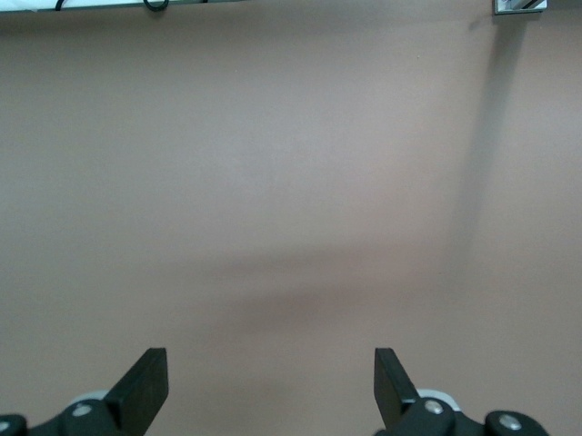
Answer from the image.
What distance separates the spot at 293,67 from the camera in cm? About 55.3 cm.
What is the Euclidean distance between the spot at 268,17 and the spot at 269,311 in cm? I'd say 47.2 cm.
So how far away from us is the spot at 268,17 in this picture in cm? Depth: 54.3 cm.
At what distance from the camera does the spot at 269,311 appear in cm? 59.8 cm.
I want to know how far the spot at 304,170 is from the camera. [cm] That's 57.3 cm.
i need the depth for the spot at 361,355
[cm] Its depth is about 61.1 cm.
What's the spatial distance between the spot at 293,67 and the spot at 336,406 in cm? The distance is about 57.9 cm.
